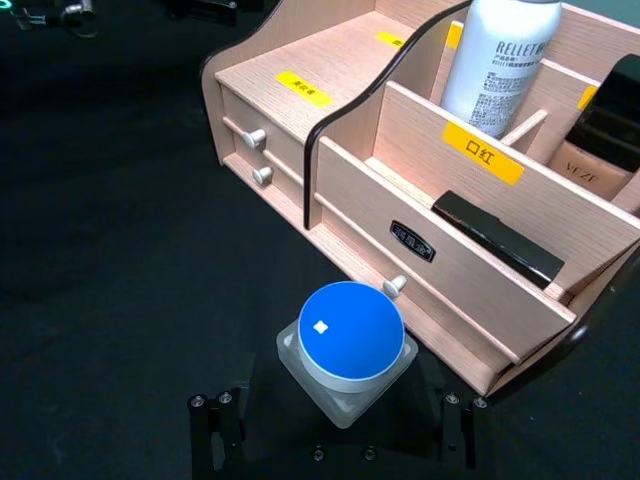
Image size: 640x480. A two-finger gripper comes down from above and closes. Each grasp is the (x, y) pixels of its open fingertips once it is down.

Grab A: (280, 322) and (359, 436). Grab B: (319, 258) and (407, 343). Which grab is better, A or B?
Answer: A

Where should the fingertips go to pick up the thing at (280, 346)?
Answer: [[296, 301], [407, 410]]

